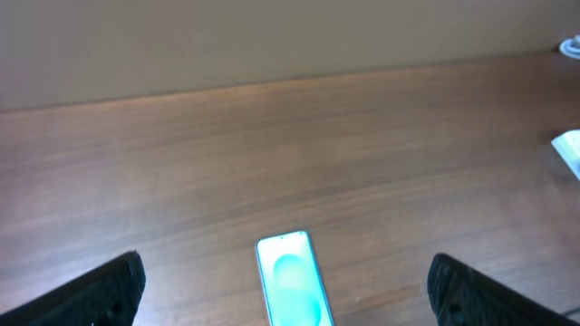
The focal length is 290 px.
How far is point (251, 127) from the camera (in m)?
0.483
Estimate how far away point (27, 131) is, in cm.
44.6
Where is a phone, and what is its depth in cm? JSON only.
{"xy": [296, 302], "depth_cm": 35.0}
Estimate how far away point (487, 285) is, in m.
0.070
